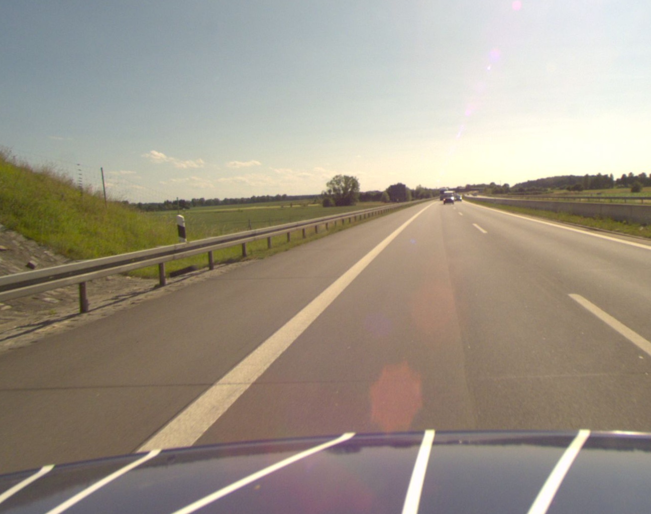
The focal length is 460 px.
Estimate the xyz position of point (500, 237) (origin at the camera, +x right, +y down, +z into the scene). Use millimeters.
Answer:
(6534, -643, 15933)

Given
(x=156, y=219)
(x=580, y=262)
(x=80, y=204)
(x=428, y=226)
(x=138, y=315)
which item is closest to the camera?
(x=138, y=315)

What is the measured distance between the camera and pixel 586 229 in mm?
17859

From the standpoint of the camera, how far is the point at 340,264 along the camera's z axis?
11860 mm

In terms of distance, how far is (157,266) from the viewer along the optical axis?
9421 millimetres

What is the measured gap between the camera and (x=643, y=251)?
1053 centimetres

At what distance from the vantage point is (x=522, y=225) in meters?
21.0

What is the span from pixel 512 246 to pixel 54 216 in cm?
1380

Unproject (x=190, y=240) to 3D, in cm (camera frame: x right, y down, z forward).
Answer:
(-534, -81, 2153)

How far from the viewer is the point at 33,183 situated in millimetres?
18050

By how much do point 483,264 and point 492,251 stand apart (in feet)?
7.22

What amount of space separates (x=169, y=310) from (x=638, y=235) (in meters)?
14.1

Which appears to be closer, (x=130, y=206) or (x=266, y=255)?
(x=266, y=255)

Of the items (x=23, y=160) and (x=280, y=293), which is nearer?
(x=280, y=293)

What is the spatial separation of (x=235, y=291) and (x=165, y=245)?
9427 mm

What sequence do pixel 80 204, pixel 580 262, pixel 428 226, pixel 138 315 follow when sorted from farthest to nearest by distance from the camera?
pixel 428 226 > pixel 80 204 > pixel 580 262 > pixel 138 315

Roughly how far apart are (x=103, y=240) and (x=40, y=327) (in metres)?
6.63

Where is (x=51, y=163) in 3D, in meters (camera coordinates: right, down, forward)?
(-8.73, -3.27, 17.60)

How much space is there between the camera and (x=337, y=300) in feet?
26.2

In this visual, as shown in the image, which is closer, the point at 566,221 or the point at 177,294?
the point at 177,294

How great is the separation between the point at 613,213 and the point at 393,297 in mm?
15993

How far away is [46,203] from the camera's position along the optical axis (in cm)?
1706

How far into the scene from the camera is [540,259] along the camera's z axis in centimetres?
1036
